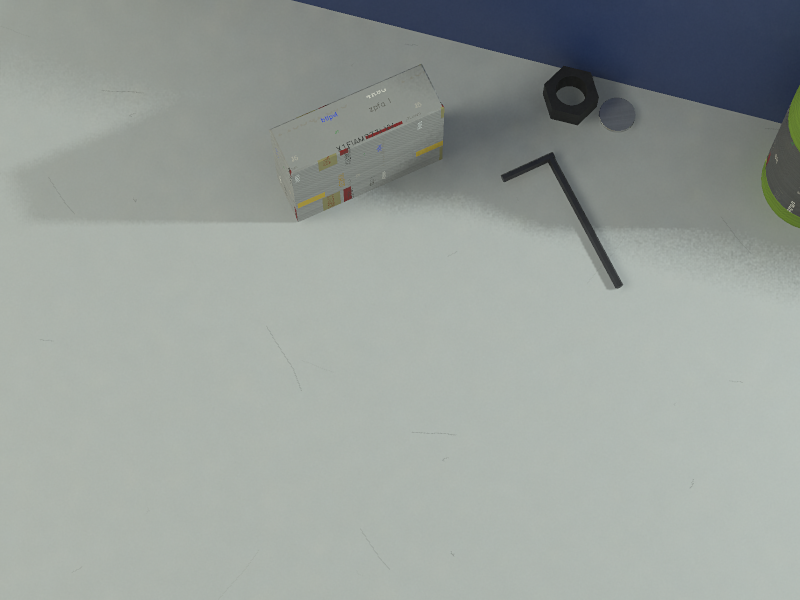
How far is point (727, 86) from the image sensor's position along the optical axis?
1074mm

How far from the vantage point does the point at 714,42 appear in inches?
40.58

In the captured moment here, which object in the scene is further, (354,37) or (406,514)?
(354,37)

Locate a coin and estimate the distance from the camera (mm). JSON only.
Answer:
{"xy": [617, 115], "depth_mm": 1098}

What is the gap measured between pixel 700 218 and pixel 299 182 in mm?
214

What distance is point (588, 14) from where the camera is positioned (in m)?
1.040

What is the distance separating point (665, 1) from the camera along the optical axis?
3.294 feet

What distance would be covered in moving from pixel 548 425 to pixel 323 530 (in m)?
0.126

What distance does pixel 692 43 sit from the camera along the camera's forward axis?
1038 mm

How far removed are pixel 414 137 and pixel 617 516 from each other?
0.216 meters

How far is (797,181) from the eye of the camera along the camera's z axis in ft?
3.386

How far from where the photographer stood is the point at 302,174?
3.355 ft

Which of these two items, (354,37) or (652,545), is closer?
(652,545)

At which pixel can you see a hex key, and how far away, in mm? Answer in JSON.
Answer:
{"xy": [574, 205], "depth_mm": 1081}

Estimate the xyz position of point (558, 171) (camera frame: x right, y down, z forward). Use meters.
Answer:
(0.083, -0.067, 1.087)

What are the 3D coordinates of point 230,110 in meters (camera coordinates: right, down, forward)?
(-0.090, -0.101, 1.102)

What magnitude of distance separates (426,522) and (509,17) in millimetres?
263

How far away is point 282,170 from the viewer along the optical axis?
41.19 inches
